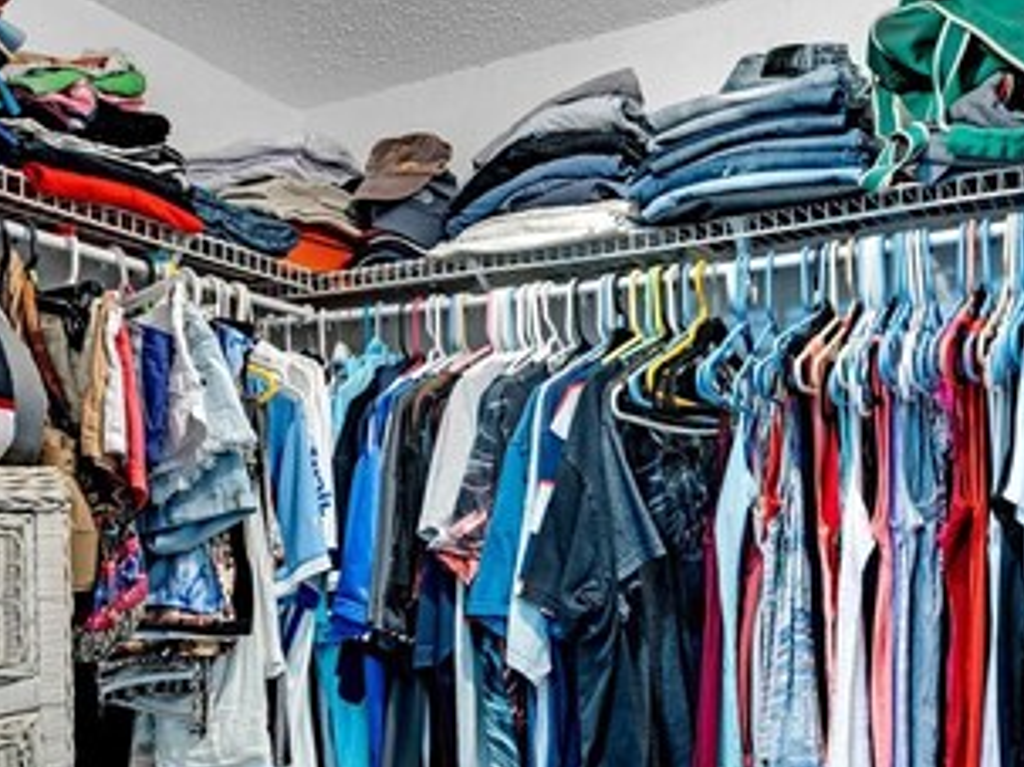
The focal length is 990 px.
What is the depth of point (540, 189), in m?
1.814
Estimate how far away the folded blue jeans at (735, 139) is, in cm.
156.5
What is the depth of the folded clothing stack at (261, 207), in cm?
197.0
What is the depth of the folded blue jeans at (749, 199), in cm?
155.3
